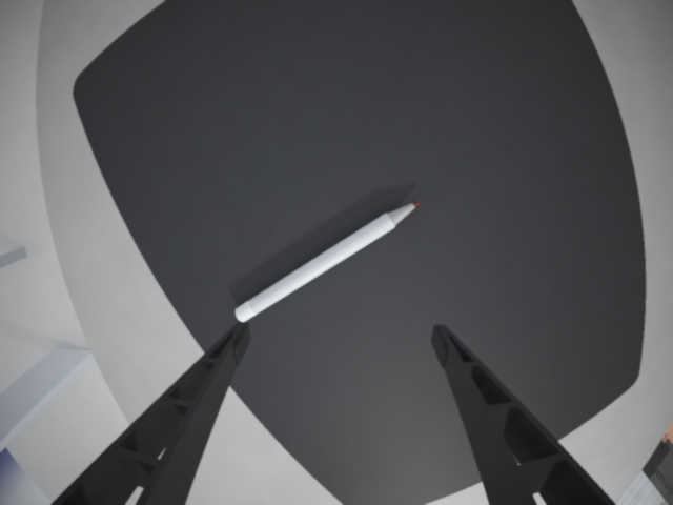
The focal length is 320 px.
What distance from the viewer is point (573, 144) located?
18.1 cm

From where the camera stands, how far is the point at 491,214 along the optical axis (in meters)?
0.196

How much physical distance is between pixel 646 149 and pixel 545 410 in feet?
0.899

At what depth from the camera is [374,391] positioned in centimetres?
23.3

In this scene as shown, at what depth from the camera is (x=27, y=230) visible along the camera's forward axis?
3.697 feet

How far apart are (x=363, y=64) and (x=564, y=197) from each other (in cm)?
17.2

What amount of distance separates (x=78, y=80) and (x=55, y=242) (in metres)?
0.138

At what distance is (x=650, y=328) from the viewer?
0.229 metres

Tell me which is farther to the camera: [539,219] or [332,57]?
[539,219]

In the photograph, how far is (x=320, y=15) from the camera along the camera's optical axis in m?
0.161

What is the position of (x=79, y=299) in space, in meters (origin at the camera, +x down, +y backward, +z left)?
(0.041, -0.213, 0.227)

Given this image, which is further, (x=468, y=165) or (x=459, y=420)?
(x=459, y=420)

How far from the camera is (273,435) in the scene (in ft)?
0.810

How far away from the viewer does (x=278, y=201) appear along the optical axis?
194 mm

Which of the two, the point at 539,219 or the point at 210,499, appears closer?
the point at 539,219

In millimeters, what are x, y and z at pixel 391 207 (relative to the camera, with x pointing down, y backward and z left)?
(-28, -195, -35)

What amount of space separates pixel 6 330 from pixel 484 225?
2.725m
